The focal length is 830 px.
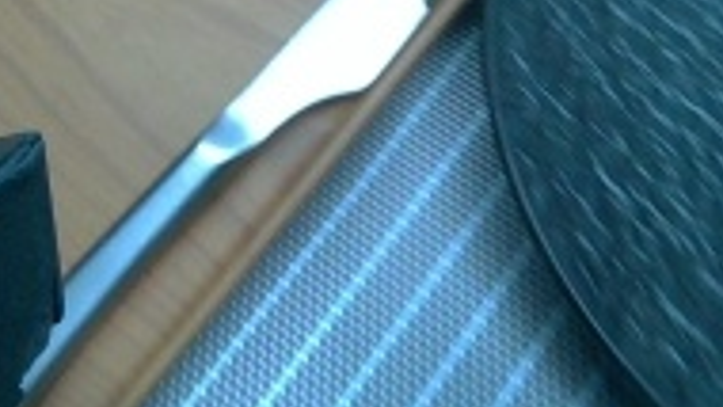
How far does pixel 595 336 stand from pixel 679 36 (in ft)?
0.228

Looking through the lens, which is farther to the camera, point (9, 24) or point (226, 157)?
point (9, 24)

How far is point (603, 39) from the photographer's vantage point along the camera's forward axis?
0.172 metres

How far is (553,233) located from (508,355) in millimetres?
32

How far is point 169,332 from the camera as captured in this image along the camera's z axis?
178 millimetres

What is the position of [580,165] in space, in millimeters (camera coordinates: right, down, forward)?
(43, -8, 163)

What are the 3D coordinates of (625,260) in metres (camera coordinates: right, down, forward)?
(0.050, 0.010, 0.156)

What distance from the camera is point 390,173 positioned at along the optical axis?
0.616ft

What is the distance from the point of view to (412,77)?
19.3 centimetres

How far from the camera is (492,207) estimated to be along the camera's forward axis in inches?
7.21

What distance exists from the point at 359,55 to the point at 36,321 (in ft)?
0.395

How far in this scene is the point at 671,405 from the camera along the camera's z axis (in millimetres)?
145

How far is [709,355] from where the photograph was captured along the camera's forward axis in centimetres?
15.0

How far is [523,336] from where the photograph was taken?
6.87 inches

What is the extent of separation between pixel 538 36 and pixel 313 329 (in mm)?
78

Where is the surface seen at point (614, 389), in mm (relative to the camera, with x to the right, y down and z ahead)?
(51, 37, 169)

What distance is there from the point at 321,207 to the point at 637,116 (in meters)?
0.071

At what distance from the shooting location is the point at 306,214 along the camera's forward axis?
0.613 feet

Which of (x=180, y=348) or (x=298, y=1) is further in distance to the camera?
(x=298, y=1)

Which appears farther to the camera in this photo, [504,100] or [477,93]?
[477,93]

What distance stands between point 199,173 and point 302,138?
24 millimetres
